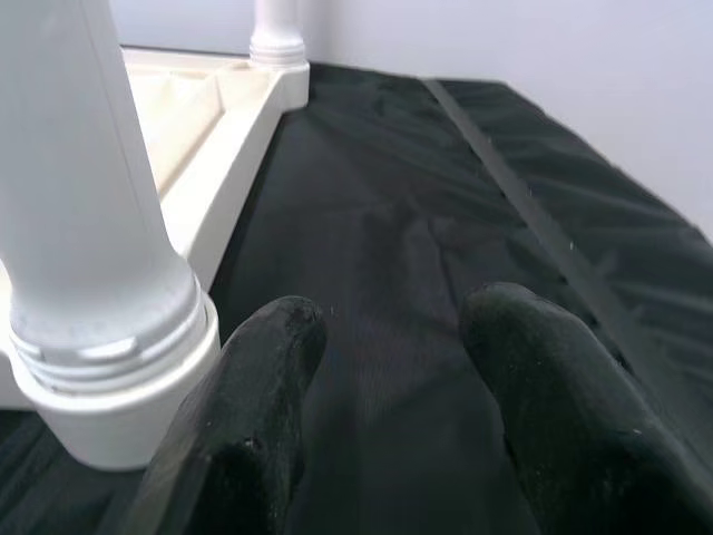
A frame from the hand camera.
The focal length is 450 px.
which nearer the spot at <56, 78> vs the spot at <120, 406>: The spot at <56, 78>.
which nearer the spot at <143, 255> vs the spot at <538, 496>: The spot at <538, 496>.
which nearer the spot at <42, 229> vs the spot at <573, 327>: The spot at <573, 327>.
depth at the spot at <95, 123>: 9.1 cm.
distance from the spot at <56, 78> to the spot at <573, 327>: 10.1 cm.
